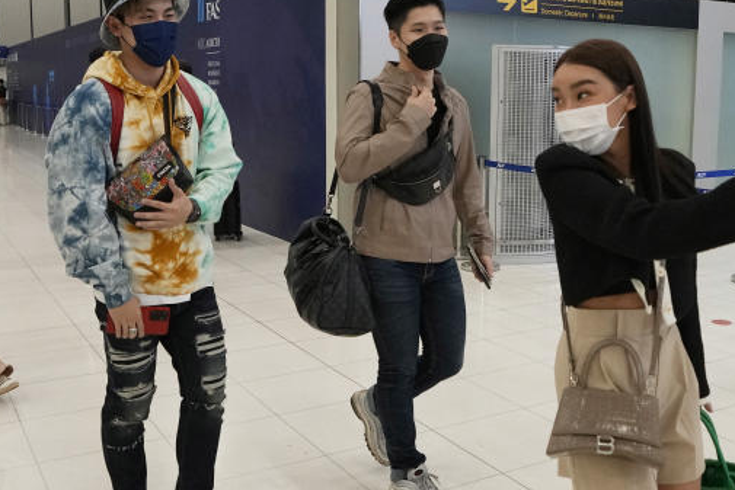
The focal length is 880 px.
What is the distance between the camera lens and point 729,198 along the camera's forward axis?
136cm

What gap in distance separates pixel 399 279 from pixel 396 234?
0.44 ft

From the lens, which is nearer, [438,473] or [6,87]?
[438,473]

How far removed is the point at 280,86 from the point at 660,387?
6.61 meters

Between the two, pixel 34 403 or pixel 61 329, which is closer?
pixel 34 403

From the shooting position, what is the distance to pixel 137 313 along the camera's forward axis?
7.10 ft

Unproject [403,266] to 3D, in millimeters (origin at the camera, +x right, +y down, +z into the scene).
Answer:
(105, 68, 2686)

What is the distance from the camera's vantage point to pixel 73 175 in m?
2.09

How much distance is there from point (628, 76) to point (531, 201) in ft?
19.8

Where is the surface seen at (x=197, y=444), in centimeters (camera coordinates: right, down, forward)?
(-49, 57, 248)

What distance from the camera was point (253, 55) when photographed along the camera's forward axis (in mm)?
8332

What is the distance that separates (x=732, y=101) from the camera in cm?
1048

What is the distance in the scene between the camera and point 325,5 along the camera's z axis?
726 centimetres

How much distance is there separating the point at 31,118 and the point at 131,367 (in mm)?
24721

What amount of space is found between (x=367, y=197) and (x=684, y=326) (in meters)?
1.16

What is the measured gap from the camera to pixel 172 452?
336cm

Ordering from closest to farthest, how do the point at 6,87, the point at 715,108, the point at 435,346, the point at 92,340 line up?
the point at 435,346, the point at 92,340, the point at 715,108, the point at 6,87

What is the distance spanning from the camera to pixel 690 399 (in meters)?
1.68

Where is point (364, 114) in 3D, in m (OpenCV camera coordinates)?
(-0.01, -0.38, 2.63)

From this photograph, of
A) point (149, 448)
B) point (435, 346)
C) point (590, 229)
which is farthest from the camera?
point (149, 448)

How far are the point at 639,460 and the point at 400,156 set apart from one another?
4.04ft

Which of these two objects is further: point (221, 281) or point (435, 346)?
point (221, 281)

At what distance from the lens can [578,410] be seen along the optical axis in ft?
5.32
